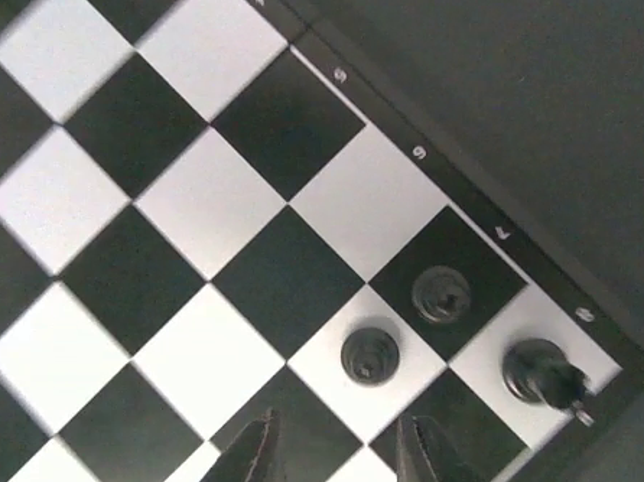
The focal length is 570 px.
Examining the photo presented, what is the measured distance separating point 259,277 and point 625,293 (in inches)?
4.28

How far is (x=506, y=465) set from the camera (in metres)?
0.152

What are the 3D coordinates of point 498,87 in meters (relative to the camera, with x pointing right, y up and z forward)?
(0.054, 0.047, 0.173)

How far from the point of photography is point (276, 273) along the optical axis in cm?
15.9

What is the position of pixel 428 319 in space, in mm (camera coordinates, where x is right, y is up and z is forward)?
(29, -21, 152)

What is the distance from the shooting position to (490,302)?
6.08 inches

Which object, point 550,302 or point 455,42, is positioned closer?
point 550,302

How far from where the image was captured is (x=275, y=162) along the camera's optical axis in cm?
16.1

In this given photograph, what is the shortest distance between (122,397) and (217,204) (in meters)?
0.061

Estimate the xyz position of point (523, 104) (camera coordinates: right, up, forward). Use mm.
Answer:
(61, 42, 172)

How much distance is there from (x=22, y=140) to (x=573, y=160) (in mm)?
165

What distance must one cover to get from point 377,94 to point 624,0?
0.276ft

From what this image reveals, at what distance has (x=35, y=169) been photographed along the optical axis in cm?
16.6

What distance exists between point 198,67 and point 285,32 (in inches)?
1.06

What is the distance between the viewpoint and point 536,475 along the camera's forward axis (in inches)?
5.95

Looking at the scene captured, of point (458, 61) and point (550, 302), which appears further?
point (458, 61)

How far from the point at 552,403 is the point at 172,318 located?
0.101 m

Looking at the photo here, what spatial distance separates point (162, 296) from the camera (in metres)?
0.161

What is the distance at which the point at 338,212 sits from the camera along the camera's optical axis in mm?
159

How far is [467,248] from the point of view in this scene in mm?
156
